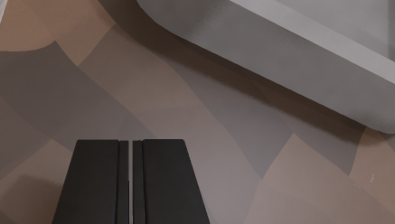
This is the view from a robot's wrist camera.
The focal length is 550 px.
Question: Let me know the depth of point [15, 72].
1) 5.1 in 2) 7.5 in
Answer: 1)

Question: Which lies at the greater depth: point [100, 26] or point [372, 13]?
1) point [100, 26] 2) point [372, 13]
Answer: 2)

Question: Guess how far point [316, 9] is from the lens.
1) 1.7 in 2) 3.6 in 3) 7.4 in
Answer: 3)

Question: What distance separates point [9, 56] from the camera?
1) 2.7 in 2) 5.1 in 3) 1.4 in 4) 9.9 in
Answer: 2)

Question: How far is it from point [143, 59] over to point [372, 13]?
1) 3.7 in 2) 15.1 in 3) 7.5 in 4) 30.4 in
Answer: 1)

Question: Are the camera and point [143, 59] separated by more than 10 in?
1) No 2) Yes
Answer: 1)

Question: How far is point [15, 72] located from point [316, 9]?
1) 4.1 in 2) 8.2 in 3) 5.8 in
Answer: 1)

